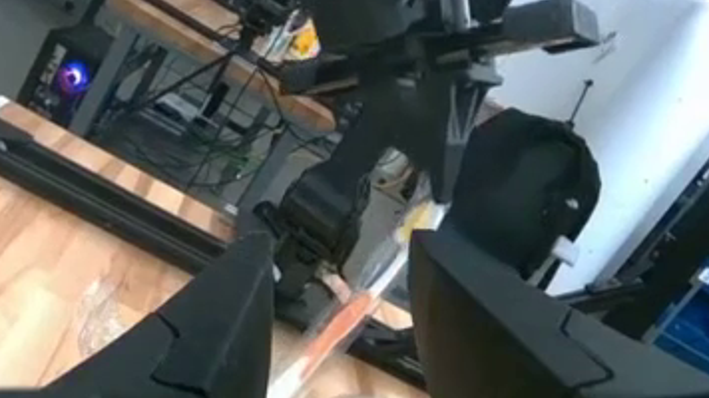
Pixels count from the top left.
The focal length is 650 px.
| true distance the spot at (122, 285) to the spot at (660, 166) | 4.6m. |
| further back: the spot at (660, 166) or the spot at (405, 112) | The spot at (660, 166). |
| d(the spot at (472, 198), the spot at (32, 102)) | 1.8m. |
